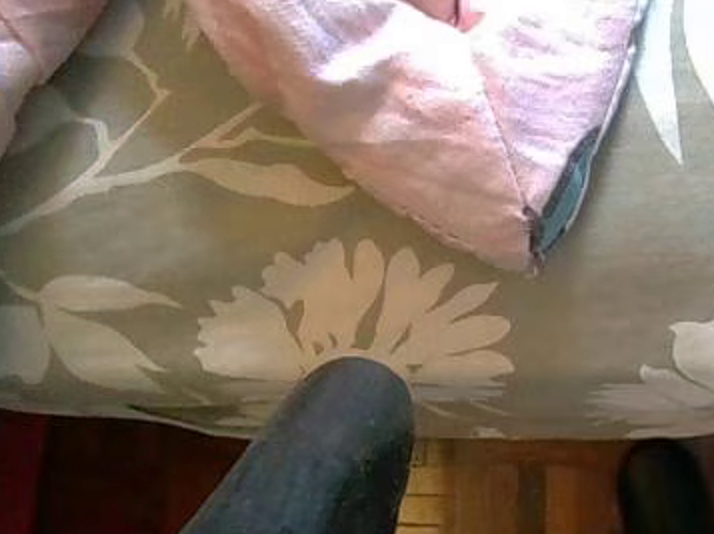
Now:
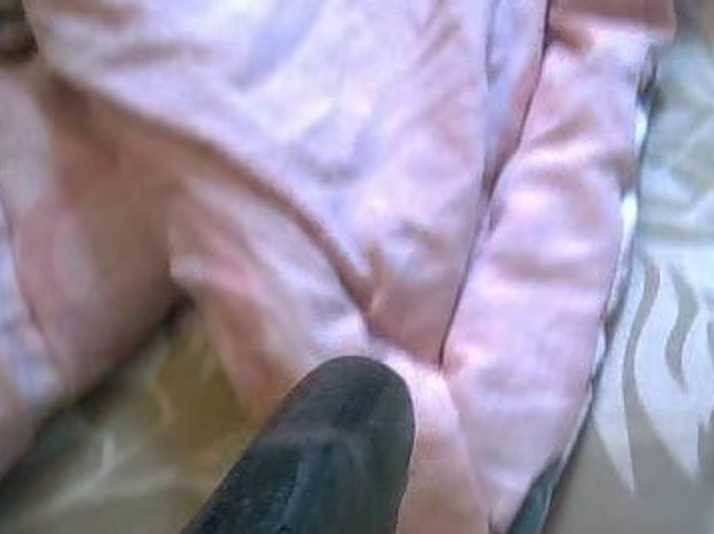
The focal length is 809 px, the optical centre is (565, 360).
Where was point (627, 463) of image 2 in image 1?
[673, 127]
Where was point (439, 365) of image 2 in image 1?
[455, 18]
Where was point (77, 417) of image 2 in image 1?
[55, 97]
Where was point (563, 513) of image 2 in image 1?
[603, 188]
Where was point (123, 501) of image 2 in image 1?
[129, 189]
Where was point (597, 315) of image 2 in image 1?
out of view
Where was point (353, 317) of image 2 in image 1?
out of view
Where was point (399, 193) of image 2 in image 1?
out of view
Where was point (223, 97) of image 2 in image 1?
out of view
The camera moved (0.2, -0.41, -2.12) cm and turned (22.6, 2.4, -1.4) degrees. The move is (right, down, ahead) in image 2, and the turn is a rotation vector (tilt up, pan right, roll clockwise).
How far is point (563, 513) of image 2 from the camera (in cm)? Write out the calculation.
Match in image 1: (603, 188)
Lens distortion: small
Corrected for the turn = (603, 188) rotated by (-22.6, -2.4, 1.4) degrees = (569, 512)
Parallax in x = 569 - 563 = 6 px, too small to triangulate
Depth by eye ≈ 25.8 cm
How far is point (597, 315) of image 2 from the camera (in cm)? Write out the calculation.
Match in image 1: out of view, so can't triangulate
Depth by eye ≈ 26.6 cm
